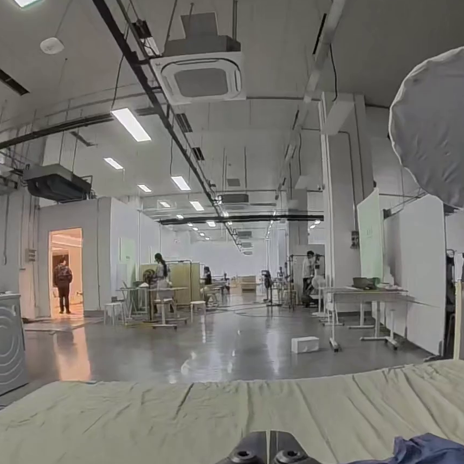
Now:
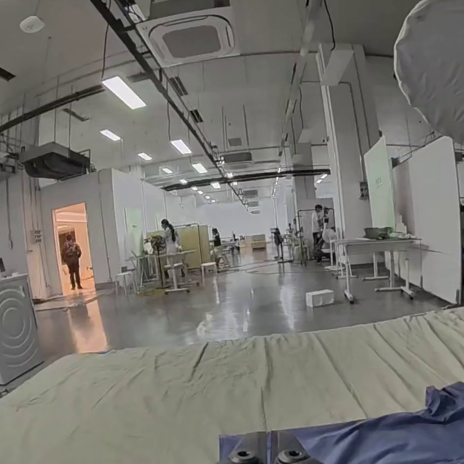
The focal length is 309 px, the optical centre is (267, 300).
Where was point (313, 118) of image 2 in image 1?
[311, 165]
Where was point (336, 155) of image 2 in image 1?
[330, 203]
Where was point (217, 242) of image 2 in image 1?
[207, 280]
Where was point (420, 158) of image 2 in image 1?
[411, 210]
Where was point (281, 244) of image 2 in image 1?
[270, 287]
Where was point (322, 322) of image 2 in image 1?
[306, 369]
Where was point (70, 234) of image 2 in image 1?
[64, 257]
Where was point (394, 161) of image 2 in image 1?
[386, 212]
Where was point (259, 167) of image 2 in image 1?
[255, 209]
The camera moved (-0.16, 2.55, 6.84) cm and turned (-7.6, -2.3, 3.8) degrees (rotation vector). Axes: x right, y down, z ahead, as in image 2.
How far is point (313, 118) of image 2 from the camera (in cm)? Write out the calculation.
Same point in image 1: (311, 165)
Lens distortion: too large to triangulate
Estimated depth ≈ 690.0 cm
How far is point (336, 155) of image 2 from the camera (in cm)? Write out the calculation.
Same point in image 1: (330, 203)
Lens distortion: too large to triangulate
Estimated depth ≈ 577.2 cm
